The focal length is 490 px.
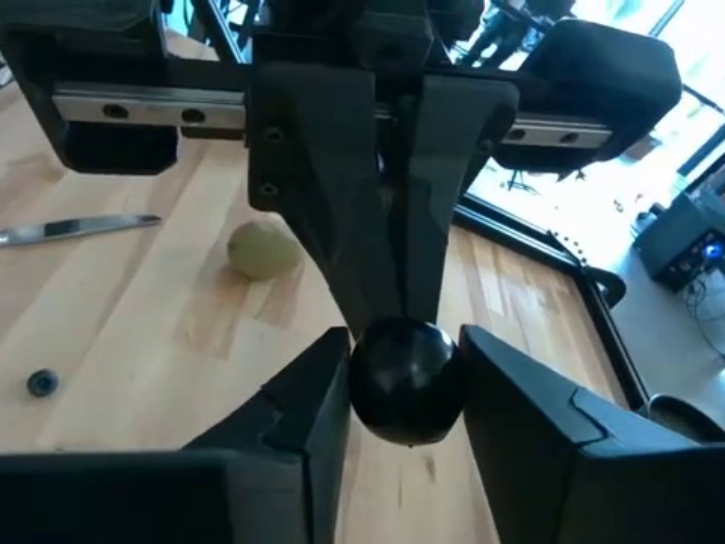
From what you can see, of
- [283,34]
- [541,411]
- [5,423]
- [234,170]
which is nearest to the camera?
[541,411]

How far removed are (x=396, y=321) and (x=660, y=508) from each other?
6.6 cm

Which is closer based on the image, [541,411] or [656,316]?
[541,411]

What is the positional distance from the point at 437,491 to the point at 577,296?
0.430m

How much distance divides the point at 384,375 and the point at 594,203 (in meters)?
4.052

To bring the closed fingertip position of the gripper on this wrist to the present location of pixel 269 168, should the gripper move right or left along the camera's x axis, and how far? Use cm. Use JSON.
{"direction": "left", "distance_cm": 3.8}

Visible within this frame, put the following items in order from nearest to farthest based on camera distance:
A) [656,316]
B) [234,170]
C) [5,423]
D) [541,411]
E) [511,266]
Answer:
1. [541,411]
2. [5,423]
3. [234,170]
4. [511,266]
5. [656,316]

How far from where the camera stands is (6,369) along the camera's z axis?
0.291 meters

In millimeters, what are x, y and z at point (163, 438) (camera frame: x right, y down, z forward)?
(-123, 103, 305)

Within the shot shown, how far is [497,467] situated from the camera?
0.082 meters

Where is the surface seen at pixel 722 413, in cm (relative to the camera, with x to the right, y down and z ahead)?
(177.1, 69.4, 238.3)

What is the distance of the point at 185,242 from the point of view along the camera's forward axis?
42.6cm

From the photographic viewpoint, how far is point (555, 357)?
1.846 feet

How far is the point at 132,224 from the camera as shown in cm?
41.1

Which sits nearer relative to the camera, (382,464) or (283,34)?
(283,34)

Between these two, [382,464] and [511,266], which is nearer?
[382,464]

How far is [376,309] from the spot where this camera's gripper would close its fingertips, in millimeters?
14

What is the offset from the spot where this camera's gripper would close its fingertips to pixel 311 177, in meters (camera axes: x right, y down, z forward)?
(-0.024, -0.041, 0.014)

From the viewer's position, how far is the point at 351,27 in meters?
0.130

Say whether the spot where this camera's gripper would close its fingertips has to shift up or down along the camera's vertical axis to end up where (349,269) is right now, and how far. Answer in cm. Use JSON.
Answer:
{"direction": "up", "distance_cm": 1.8}

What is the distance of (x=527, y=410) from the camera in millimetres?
69

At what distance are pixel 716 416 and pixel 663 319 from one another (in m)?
0.661

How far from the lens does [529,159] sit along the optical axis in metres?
0.185

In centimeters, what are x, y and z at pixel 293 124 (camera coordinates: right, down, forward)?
(-1.7, -3.6, 12.2)

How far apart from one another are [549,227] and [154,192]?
1.882ft

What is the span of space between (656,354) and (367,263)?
2.848 m

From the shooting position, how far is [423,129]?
0.410 feet
